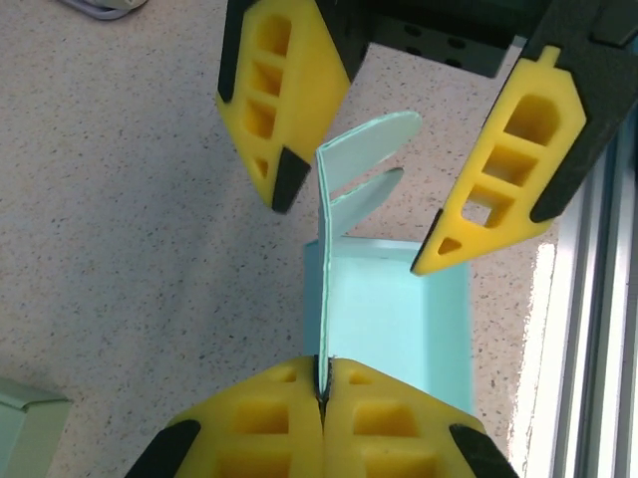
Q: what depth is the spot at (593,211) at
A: That's 309 millimeters.
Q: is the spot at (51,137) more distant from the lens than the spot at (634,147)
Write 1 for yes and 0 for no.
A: 1
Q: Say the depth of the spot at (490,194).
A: About 100 millimeters from the camera.
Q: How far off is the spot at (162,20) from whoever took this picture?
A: The spot at (162,20) sits about 430 millimeters away.
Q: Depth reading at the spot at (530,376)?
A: The spot at (530,376) sits about 283 millimeters away.
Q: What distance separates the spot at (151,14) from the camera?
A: Looks like 435 millimeters.
